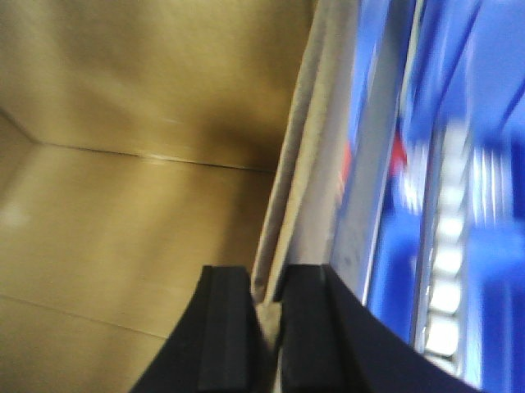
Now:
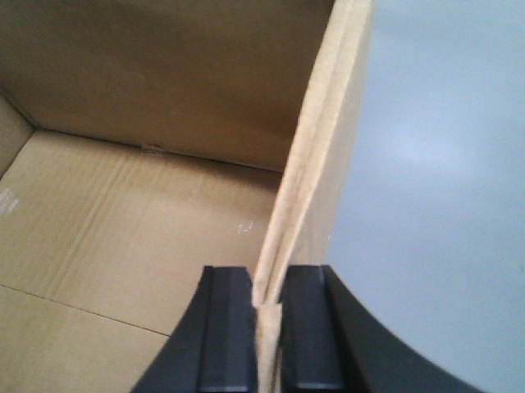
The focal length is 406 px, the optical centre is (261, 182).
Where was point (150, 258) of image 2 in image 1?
hidden
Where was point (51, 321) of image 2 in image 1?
[119, 342]
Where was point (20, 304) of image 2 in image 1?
[85, 325]
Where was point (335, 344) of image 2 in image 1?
on the gripper
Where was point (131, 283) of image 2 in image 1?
hidden
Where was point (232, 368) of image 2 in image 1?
on the gripper
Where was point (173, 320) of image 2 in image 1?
hidden
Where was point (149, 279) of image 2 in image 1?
hidden
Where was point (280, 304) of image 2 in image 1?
moved
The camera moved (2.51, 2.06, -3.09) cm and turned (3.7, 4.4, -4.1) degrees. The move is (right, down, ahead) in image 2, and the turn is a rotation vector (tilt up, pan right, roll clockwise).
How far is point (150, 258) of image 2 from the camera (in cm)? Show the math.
Match in image 1: hidden, so can't triangulate
Depth by eye ≈ 32.2 cm
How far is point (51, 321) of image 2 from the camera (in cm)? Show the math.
Match in image 1: (119, 342)
Lens distortion: small
With the camera's turn undone = (119, 342) rotated by (-3.7, -4.4, 4.1) degrees = (65, 366)
Disparity in y = 366 - 321 = 45 px
Pixels from centre = 366 - 182 = 184 px
Depth = (focal length · move down - pixels from centre · move ahead) / disparity = (406 · 2.06 - 184 · (-3.09)) / 45 = (836.36 - (-568.56)) / 45 = 1404.92 / 45 = 31.2 cm
